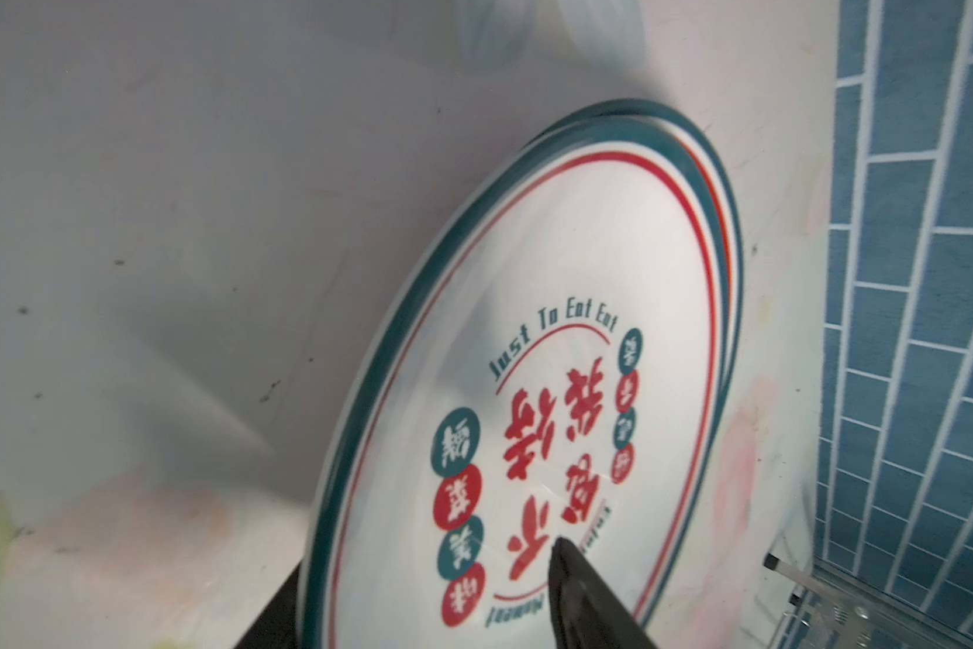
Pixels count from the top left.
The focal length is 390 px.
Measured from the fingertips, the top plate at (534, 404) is 0.053 meters away.
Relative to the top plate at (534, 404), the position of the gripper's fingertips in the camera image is lower.
